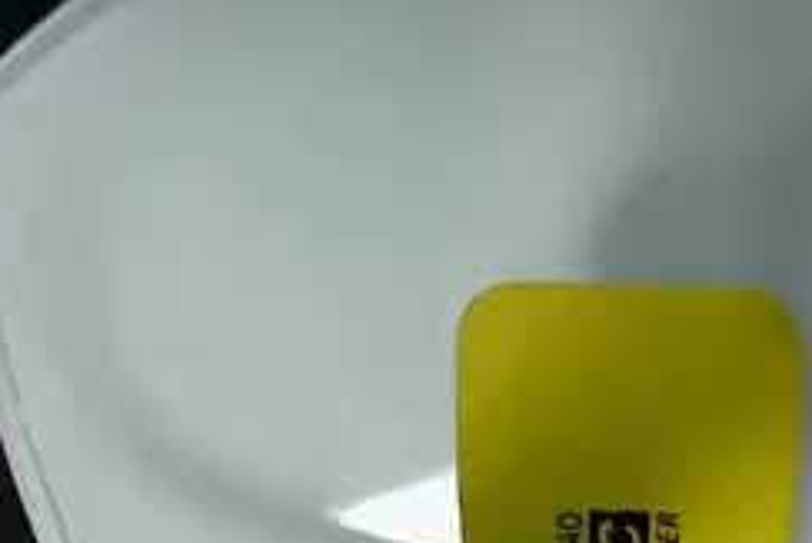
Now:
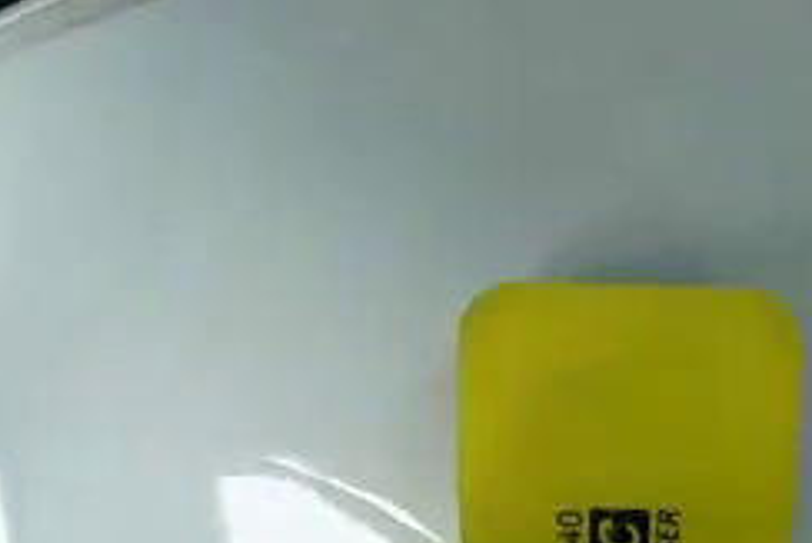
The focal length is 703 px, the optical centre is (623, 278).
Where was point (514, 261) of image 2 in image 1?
out of view
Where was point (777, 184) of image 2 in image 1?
out of view
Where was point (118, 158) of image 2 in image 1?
out of view
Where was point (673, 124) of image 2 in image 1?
out of view
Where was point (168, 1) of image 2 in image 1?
out of view
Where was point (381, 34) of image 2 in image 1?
out of view
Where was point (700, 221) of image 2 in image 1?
out of view
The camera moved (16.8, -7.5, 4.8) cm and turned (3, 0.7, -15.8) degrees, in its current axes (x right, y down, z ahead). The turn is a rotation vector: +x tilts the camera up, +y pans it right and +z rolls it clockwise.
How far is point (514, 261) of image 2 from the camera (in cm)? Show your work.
In image 1: out of view, so can't triangulate
Depth ≈ 12.6 cm
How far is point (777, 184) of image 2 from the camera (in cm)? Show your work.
In image 1: out of view, so can't triangulate
Depth ≈ 12.7 cm
